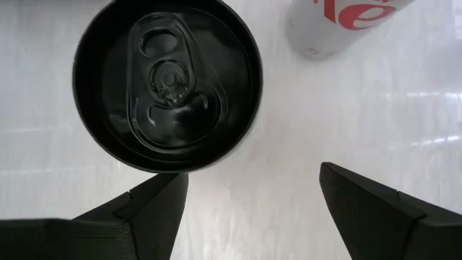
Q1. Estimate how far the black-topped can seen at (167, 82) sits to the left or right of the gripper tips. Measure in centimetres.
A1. 4.1 centimetres left

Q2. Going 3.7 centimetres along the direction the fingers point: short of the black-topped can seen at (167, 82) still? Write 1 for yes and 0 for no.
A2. 0

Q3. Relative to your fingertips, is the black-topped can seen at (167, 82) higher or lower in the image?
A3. higher

